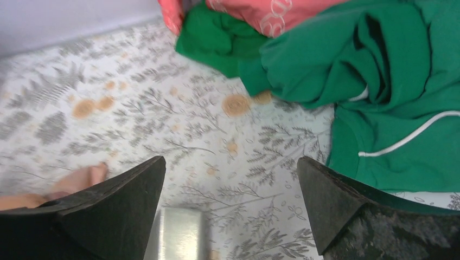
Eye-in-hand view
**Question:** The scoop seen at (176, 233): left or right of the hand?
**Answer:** Left, no doubt.

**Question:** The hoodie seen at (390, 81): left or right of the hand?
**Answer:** Right, no doubt.

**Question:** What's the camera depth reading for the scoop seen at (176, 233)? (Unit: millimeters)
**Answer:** About 249 millimeters from the camera.

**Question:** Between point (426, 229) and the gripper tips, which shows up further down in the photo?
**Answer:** Point (426, 229) is further down in the photo.

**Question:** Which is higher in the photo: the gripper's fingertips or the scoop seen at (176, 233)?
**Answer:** The gripper's fingertips are higher in the photo.

